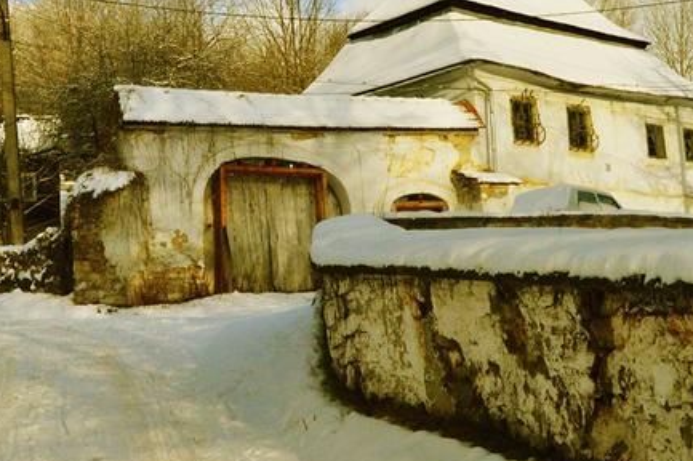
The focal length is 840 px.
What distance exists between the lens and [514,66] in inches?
904

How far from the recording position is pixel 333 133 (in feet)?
57.5

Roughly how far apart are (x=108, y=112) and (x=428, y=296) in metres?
11.7

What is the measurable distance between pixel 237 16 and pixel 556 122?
15.7m

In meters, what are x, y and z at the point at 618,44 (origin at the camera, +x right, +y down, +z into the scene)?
(9.52, -6.68, 30.87)

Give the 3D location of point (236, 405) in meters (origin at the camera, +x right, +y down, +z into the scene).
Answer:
(-1.05, 1.62, 7.86)

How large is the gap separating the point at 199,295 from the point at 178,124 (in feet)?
10.8

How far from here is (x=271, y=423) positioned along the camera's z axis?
7.21 meters

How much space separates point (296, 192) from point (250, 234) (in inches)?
55.2

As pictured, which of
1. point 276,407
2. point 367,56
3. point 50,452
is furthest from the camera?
point 367,56

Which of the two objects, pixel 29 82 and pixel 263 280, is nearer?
pixel 263 280

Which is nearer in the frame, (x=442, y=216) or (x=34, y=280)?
(x=442, y=216)

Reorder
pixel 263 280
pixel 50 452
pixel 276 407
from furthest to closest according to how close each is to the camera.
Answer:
1. pixel 263 280
2. pixel 276 407
3. pixel 50 452

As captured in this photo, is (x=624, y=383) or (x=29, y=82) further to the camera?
(x=29, y=82)

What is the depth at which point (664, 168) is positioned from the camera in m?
27.2

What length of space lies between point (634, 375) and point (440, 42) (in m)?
21.4

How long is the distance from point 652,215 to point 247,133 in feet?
25.3

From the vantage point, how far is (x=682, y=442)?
363 cm

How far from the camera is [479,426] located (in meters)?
5.19

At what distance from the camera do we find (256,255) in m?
16.7

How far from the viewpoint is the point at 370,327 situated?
664cm

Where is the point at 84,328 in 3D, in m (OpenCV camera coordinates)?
(-4.10, 1.53, 12.80)

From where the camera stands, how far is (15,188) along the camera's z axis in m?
20.8
